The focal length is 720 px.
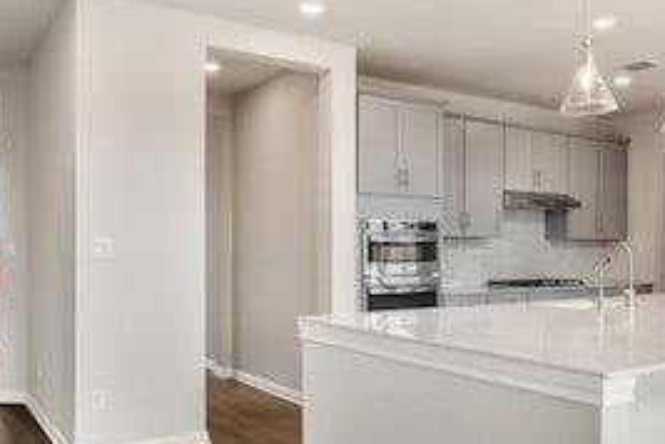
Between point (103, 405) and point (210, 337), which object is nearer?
point (103, 405)

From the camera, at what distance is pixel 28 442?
15.3ft

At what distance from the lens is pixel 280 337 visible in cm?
577

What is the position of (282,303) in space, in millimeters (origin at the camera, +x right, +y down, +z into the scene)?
(-360, 644, 5723)

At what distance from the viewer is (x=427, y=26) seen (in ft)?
15.0

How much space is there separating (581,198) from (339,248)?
9.96ft

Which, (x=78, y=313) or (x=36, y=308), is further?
(x=36, y=308)

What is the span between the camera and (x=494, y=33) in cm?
471

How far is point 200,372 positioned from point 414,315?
1585 mm

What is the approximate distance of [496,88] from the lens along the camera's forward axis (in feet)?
20.9

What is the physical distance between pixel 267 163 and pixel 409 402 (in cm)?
355

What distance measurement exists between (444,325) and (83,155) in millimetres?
2230

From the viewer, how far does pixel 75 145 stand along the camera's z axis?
409cm

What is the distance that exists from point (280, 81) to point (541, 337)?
3.79 metres

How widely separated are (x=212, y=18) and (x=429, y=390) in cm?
281

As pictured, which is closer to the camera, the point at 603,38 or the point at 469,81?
the point at 603,38

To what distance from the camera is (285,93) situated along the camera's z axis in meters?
5.77

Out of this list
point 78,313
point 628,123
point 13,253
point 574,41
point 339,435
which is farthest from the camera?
point 628,123

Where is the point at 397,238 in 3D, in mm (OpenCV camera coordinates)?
(514, 128, 5405)

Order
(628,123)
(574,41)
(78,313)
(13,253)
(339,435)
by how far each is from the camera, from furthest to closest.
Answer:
(628,123)
(13,253)
(574,41)
(78,313)
(339,435)

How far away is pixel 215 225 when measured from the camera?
6.86m

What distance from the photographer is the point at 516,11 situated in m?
4.23

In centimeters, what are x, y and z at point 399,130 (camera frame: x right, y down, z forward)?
(54, -69, 547)
